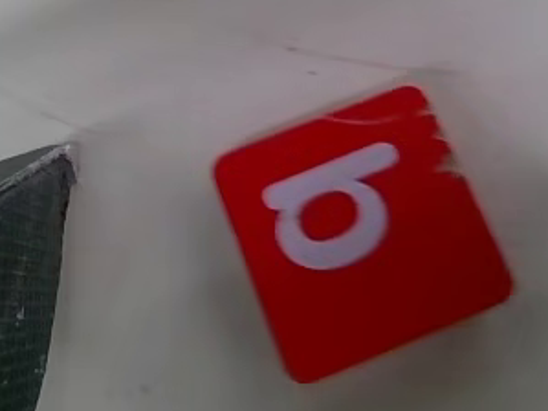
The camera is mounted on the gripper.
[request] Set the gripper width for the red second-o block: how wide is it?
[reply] about 1.2 inches
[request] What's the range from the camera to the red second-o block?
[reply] about 3.7 inches
